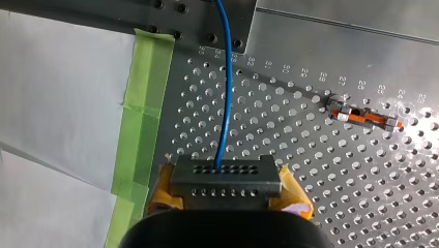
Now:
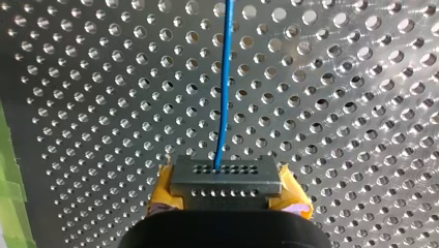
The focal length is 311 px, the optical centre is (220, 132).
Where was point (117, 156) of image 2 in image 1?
out of view
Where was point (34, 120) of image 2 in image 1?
out of view
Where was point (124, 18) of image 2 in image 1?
out of view
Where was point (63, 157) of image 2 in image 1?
out of view
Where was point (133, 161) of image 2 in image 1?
out of view
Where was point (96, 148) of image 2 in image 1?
out of view
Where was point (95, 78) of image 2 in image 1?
out of view
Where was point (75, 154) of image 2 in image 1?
out of view
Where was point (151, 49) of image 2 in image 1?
out of view
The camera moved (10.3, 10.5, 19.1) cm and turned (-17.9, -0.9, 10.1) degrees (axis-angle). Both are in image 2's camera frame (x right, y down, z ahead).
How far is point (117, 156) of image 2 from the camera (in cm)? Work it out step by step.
In image 1: out of view, so can't triangulate
Depth by eye ≈ 29.6 cm
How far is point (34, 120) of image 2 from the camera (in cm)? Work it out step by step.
In image 1: out of view, so can't triangulate
Depth by eye ≈ 29.5 cm
